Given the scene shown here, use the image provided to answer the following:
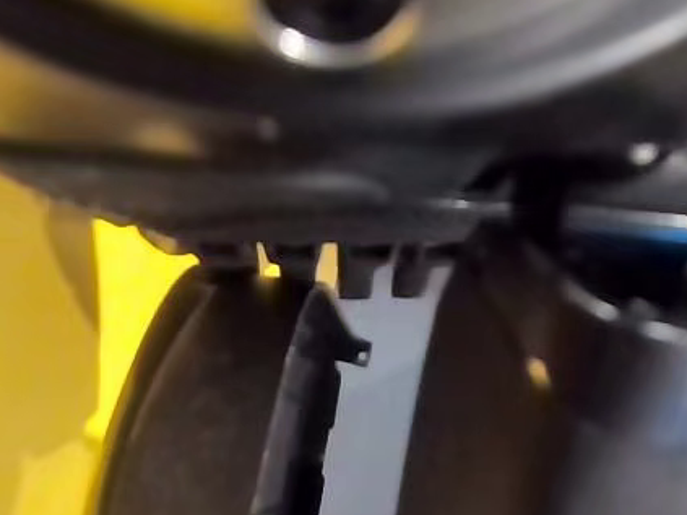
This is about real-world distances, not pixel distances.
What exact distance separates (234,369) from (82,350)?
0.03 metres

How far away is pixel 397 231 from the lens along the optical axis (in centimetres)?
6.9

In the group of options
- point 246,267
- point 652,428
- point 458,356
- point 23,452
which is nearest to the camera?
point 652,428

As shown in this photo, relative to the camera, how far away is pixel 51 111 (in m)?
0.05

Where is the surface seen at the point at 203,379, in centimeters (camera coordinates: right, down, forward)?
(-3.2, 2.8, 10.9)

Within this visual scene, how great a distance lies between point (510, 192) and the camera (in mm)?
59

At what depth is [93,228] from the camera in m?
0.11

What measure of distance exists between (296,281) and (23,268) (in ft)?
0.19

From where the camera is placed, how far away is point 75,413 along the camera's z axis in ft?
0.33

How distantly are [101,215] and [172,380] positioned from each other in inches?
2.10

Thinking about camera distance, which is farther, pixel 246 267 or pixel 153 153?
pixel 246 267

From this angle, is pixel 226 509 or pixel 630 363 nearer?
pixel 630 363

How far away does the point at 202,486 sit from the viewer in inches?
3.88

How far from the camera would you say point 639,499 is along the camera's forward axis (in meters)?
0.04

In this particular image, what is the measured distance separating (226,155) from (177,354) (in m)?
0.08

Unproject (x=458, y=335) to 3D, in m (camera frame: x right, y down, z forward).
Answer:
(0.015, 0.010, 0.062)

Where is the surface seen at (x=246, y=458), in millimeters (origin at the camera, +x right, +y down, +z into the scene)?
(-21, 43, 99)

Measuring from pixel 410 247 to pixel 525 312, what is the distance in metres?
0.05

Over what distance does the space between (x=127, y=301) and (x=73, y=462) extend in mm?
37

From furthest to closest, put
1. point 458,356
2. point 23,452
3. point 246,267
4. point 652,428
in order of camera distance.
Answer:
point 246,267
point 23,452
point 458,356
point 652,428

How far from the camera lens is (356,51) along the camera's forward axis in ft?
0.15

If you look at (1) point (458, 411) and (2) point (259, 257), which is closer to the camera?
(1) point (458, 411)

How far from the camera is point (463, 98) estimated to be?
0.05 metres
